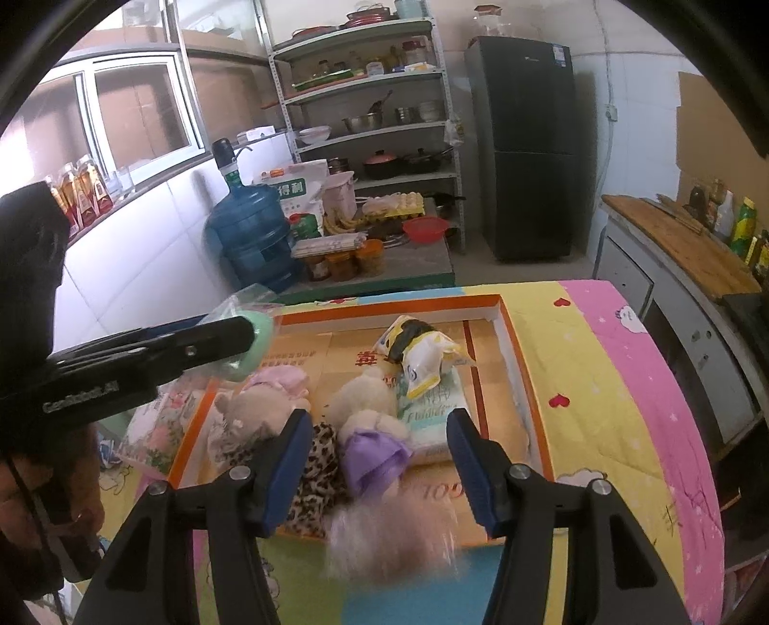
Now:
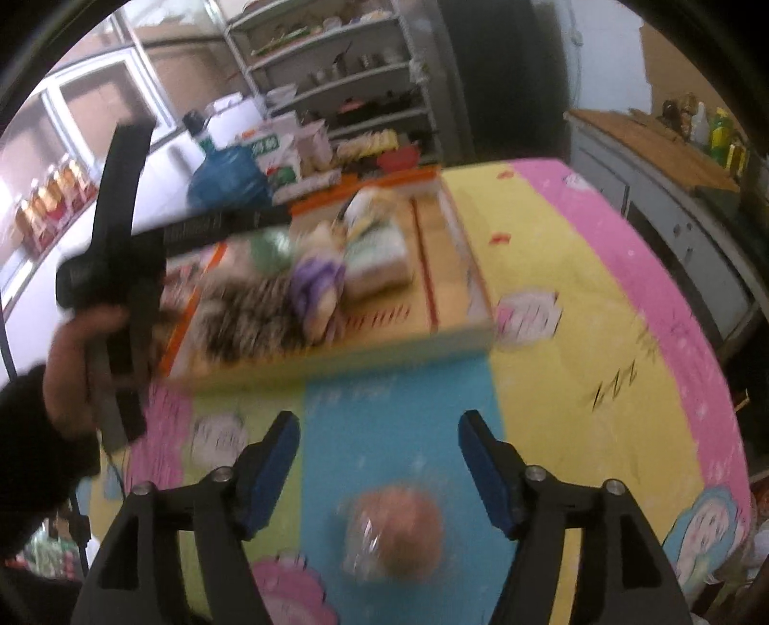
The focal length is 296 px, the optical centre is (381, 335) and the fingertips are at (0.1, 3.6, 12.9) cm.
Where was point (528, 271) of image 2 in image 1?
[584, 444]
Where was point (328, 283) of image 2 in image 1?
[395, 472]
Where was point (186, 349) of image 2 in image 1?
[197, 458]
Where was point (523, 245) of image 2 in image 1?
[580, 409]
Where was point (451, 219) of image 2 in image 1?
[512, 368]
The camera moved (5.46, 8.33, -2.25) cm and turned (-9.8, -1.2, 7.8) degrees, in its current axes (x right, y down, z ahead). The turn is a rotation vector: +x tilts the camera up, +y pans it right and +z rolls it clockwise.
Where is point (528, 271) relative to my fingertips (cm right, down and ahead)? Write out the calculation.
Same point in image 1: (584, 444)
Lens distortion: too large to triangulate
Depth by eye ≈ 21.0 cm
Right of the camera ≈ 11.7 cm
Down from the camera ≈ -5.1 cm
From the fingertips = (right, down, depth) − fingertips = (11.7, -5.1, 21.0) − (0.1, 3.6, 12.9) = (11.6, -8.7, 8.1) cm
If I closed now, would that point be between the fingertips? no
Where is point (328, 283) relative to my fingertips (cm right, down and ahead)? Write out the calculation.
Same point in image 1: (395, 472)
Lens distortion: too large to triangulate
Depth by eye ≈ 18.8 cm
Right of the camera = (x − centre x) × depth / focal length = (328 − 381) × 18.8 / 296 = -3.4 cm
Down from the camera = (y − centre y) × depth / focal length = (283 − 335) × 18.8 / 296 = -3.3 cm
From the fingertips = (right, down, depth) − fingertips = (-3.4, -3.3, 18.8) − (0.1, 3.6, 12.9) = (-3.5, -6.9, 5.9) cm
If I closed now, would that point be between the fingertips? no
